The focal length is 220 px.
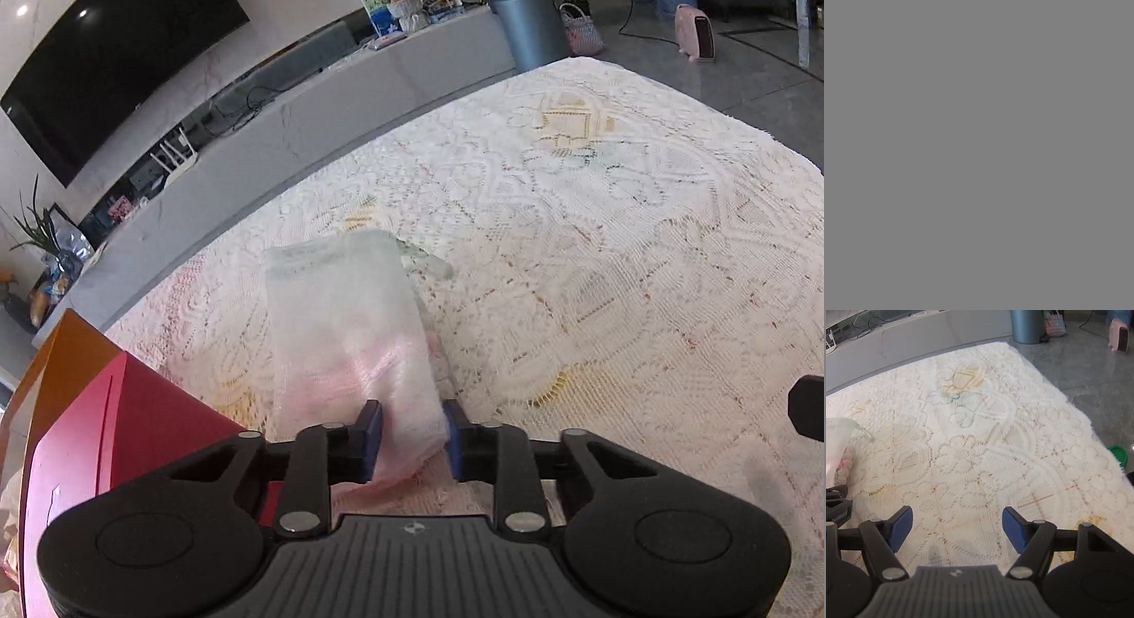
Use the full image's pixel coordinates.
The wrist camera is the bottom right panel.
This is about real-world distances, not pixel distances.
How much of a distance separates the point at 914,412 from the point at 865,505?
16.8 centimetres

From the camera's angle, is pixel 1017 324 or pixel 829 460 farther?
pixel 1017 324

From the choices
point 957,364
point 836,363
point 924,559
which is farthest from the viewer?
point 836,363

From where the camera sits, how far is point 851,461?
267 mm

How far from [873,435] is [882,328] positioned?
4.697ft

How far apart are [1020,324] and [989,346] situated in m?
1.082

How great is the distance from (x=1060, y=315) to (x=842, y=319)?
1.714 meters

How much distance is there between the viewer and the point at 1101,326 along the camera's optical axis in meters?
1.528

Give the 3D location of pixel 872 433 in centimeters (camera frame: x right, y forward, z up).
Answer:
(-17.0, 31.4, 4.9)

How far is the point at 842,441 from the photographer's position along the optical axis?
0.832ft

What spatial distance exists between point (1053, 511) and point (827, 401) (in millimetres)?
549

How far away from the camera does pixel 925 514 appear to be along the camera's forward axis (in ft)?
0.716

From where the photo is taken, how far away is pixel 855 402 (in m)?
0.386

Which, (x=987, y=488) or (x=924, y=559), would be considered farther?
(x=987, y=488)

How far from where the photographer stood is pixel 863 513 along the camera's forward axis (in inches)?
8.80

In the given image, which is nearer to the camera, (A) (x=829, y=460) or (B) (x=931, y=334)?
(A) (x=829, y=460)

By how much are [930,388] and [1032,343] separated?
1282mm

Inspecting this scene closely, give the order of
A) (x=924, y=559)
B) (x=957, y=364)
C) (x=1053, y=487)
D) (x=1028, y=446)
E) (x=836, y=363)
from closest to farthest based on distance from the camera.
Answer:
(x=924, y=559) → (x=1053, y=487) → (x=1028, y=446) → (x=957, y=364) → (x=836, y=363)

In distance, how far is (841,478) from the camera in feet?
0.773

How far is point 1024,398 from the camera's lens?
314 millimetres

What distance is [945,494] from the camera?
0.231 metres

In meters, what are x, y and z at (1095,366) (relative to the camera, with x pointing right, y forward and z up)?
(0.710, 1.080, 0.572)

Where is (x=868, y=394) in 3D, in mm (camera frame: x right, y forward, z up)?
(-230, 396, 147)
